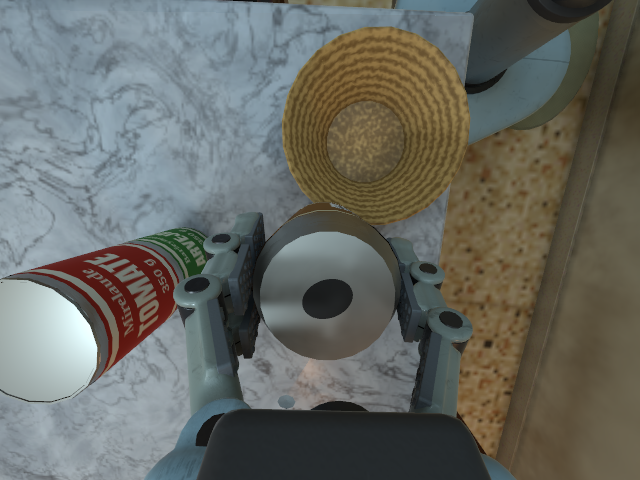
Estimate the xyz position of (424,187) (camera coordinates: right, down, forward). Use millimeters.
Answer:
(97, -49, 248)

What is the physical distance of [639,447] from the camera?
2.437 ft

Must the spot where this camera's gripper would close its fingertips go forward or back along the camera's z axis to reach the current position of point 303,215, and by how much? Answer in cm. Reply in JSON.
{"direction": "back", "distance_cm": 2.6}

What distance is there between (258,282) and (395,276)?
0.055 meters

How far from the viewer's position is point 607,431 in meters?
0.824

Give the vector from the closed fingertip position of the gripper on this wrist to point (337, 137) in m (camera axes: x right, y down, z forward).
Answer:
(0.015, -0.116, 0.134)

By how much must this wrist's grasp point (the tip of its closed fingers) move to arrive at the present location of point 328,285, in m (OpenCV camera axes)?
(0.000, 0.009, -0.041)

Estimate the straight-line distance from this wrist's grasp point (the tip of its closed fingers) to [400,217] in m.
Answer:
0.121

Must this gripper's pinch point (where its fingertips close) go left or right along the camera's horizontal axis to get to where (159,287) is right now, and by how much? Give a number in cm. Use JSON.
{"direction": "left", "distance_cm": 11.9}

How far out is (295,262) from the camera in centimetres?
10.3

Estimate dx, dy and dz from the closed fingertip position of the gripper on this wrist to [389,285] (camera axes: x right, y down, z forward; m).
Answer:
(0.024, 0.009, -0.041)

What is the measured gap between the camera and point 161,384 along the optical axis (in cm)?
34.7

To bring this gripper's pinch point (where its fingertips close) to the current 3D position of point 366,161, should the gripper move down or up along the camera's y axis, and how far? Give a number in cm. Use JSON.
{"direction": "up", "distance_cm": 9.2}

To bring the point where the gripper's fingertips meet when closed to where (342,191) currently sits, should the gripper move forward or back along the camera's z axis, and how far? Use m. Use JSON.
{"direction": "forward", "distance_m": 0.121}

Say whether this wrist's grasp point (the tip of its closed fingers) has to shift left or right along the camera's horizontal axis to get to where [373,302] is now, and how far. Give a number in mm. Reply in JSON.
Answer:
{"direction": "right", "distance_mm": 18}

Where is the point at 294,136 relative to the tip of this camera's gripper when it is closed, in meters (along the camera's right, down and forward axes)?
(-0.026, -0.100, 0.091)

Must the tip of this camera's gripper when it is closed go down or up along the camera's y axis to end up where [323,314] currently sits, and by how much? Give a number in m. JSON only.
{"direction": "down", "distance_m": 0.021}

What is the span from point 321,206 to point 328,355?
0.251 ft

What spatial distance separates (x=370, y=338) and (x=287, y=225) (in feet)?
0.188

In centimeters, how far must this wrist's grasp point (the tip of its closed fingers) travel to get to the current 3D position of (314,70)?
16.9
